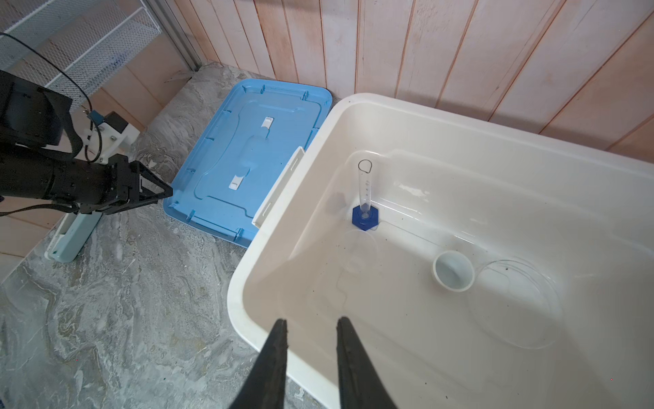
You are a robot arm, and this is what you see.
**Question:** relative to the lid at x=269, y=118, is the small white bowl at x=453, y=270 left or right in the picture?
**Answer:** Right.

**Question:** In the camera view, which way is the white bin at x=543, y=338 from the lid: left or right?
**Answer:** Right.

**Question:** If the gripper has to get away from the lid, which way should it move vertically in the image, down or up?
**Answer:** Down.

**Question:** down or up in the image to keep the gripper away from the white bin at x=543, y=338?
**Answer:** Up.

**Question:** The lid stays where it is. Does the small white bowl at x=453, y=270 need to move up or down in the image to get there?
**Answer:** Up.

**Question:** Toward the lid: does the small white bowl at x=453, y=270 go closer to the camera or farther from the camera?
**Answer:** Farther.

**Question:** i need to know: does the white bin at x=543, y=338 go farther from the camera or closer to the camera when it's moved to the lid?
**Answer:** Farther.

